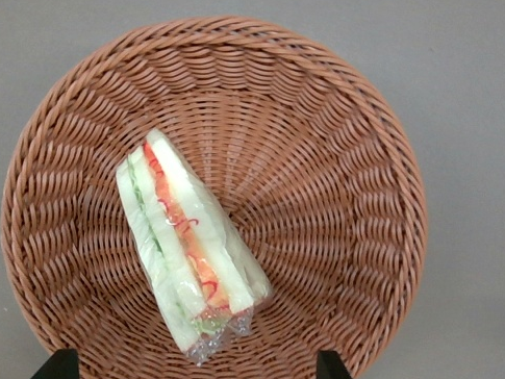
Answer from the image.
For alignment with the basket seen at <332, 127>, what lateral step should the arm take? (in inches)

3.4 inches right

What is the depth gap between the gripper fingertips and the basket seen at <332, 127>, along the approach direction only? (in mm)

144 millimetres

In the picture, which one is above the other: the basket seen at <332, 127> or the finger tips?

the basket seen at <332, 127>

